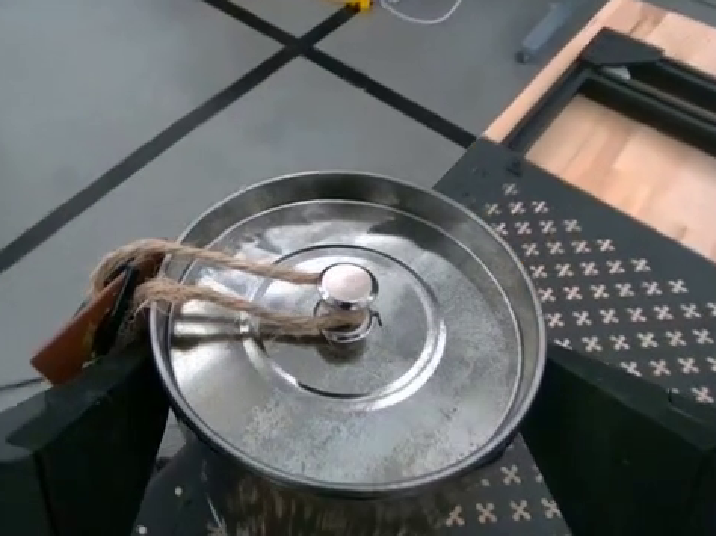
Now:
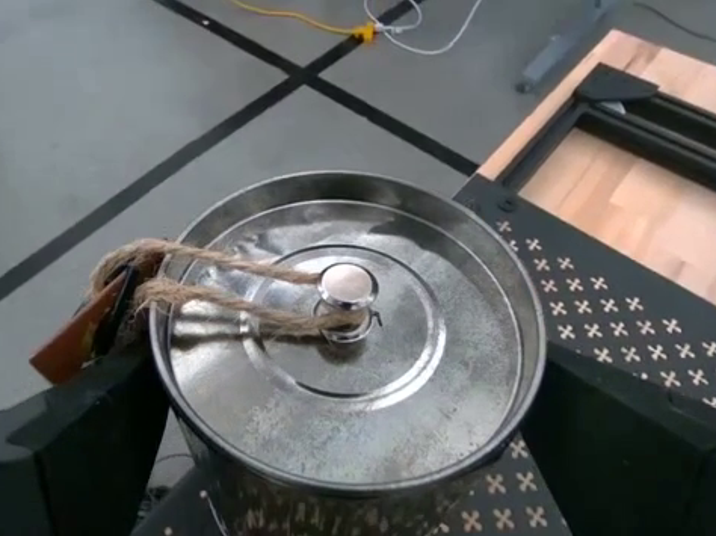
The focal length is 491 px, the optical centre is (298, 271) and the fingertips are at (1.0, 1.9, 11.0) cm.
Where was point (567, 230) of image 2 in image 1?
[572, 192]
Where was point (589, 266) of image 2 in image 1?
[596, 228]
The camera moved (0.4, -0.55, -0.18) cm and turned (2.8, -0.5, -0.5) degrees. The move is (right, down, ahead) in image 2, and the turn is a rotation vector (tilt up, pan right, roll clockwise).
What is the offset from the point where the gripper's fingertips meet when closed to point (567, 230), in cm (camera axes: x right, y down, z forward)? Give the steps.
In image 1: (572, 192)
Lens distortion: small, but there's too little parallax to triangulate reliably
Depth ≈ 23.4 cm
Right of the camera = (x - centre x) · depth / focal length = (567 - 298) · 23.4 / 491 = 12.8 cm
Down from the camera = (y - centre y) · depth / focal length = (230 - 271) · 23.4 / 491 = -2.0 cm
From the fingertips = (right, down, depth) - fingertips = (12.8, -2.0, 23.4) - (1.0, 1.9, 11.0) = (11.8, -3.9, 12.4) cm
Between the fingers? no
